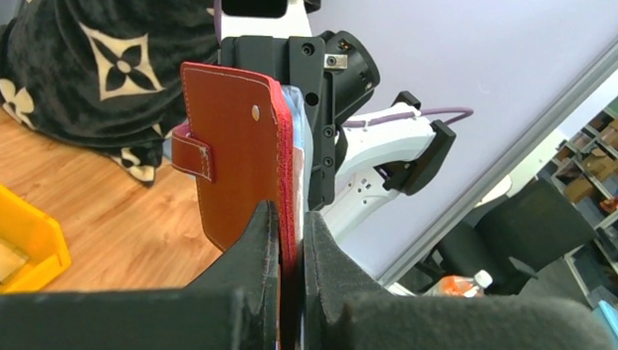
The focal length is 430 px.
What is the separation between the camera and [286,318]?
0.346 ft

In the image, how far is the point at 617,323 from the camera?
355.3 cm

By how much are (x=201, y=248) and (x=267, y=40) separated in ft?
2.009

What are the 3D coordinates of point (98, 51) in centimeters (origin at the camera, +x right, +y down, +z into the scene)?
(-33.9, -19.9, 67.1)

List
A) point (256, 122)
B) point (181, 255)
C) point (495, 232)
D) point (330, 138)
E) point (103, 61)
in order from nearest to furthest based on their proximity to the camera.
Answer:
point (256, 122) → point (330, 138) → point (103, 61) → point (181, 255) → point (495, 232)

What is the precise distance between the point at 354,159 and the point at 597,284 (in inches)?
202.25

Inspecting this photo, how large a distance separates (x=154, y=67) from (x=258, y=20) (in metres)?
0.500

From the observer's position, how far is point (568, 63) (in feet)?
2.519

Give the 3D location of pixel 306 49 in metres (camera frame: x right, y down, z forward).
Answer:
(-0.002, -0.073, 0.247)

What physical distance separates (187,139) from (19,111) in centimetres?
74.8

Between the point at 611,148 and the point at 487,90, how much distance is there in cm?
607.0

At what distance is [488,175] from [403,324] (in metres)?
0.905

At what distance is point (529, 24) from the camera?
0.749m

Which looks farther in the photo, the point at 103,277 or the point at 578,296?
the point at 578,296

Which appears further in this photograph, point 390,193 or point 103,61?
point 103,61

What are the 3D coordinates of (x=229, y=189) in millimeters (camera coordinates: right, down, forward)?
(-28, 5, 149)

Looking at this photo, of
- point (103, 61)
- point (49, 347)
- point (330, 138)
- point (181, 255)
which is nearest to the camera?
point (49, 347)

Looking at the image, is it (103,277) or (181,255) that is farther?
(181,255)

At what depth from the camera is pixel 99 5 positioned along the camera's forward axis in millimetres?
647

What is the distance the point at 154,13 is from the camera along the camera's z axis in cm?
65.0

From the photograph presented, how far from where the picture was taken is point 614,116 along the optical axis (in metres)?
5.961

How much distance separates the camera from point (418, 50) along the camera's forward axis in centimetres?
79.9

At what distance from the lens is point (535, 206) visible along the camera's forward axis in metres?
2.661
